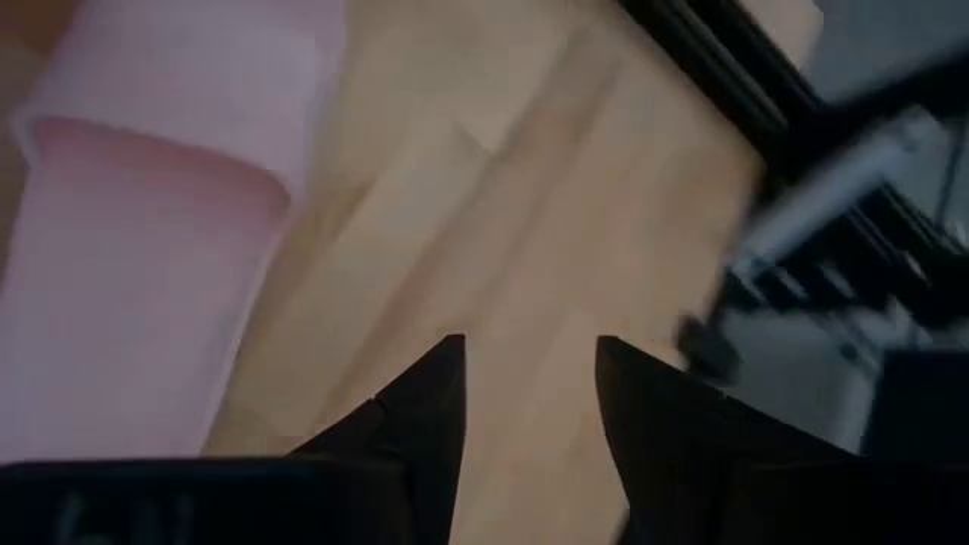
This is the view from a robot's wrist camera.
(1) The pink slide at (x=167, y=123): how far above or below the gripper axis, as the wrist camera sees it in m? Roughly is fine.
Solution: 0.05 up
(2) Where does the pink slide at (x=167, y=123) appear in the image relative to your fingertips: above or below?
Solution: above
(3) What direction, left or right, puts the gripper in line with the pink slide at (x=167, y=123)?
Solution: left
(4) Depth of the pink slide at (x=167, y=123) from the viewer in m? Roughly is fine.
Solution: 0.18
